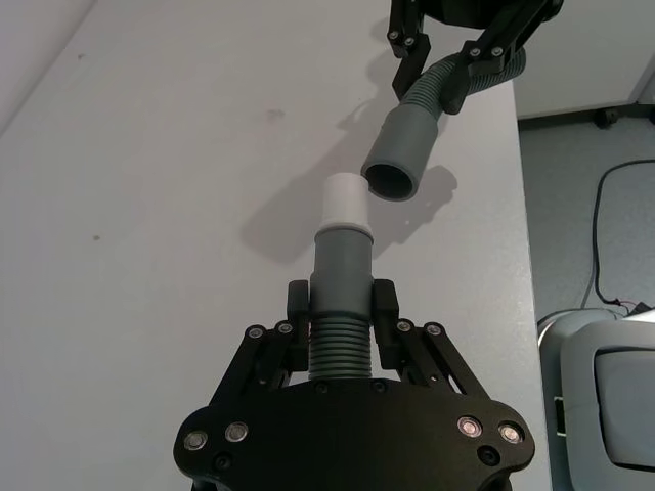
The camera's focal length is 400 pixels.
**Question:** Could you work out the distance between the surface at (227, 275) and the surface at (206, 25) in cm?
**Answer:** 31.9

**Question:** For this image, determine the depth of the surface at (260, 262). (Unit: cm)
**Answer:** 30.5

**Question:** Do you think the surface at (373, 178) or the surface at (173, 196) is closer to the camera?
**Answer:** surface at (373, 178)

